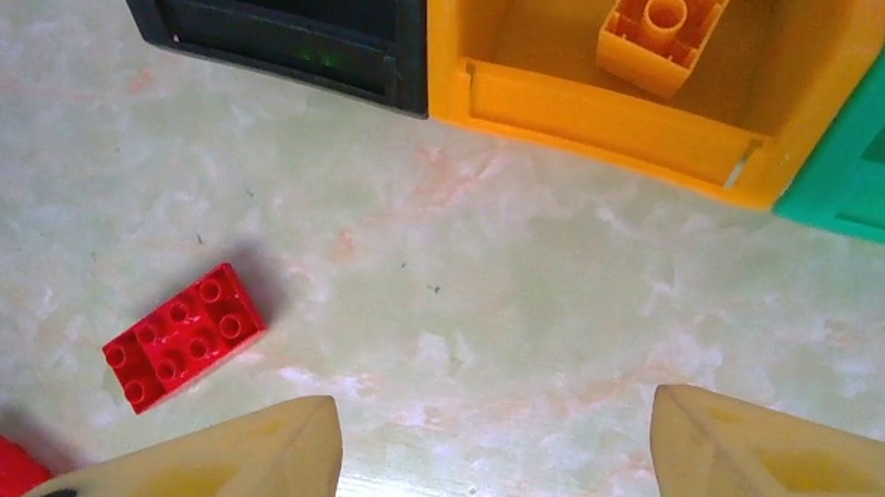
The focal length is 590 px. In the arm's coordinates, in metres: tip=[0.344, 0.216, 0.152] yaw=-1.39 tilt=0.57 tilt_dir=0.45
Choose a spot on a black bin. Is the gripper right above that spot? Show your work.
Black bin: pixel (270, 24)
Where the gripper would land: (550, 320)
Error right in the image ≈ -0.093 m
Error up in the image ≈ 0.109 m
Image right, in the arm's axes = (cos(yaw), sin(yaw)) = (cos(-1.39), sin(-1.39)) = (0.180, -0.984)
Image up, in the arm's axes = (-sin(yaw), cos(yaw)) = (0.984, 0.180)
Move = error right × image right + error up × image up = -0.093 × (0.180, -0.984) + 0.109 × (0.984, 0.180) = (0.091, 0.111) m
Target = tip + move = (0.344, 0.216) + (0.091, 0.111) = (0.435, 0.327) m
Distance to move = √(0.091² + 0.111²) = 0.144 m
Lined up (within 0.02 m)? 0.144 ≥ 0.02, so no
